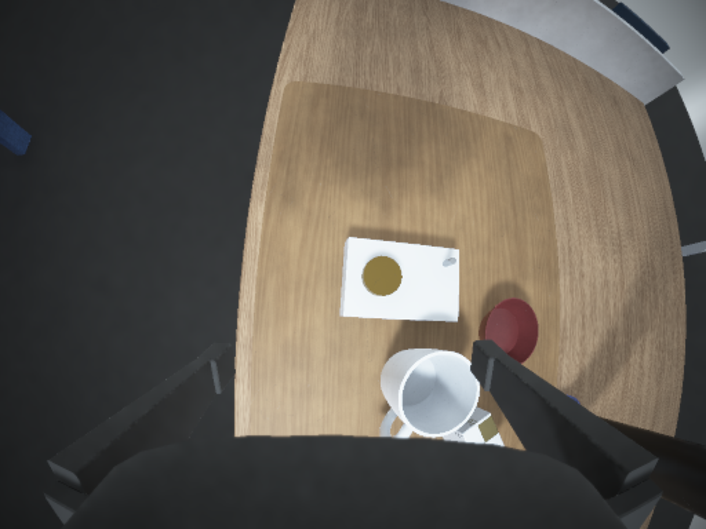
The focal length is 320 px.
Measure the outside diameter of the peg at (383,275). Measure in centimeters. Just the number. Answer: 3.7
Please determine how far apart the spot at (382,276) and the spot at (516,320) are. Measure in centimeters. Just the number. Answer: 17.8
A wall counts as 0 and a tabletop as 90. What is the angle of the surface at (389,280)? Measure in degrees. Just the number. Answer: 90
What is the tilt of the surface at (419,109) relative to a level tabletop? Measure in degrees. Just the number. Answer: 0
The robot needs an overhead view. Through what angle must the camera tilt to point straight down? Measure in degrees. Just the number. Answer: 13
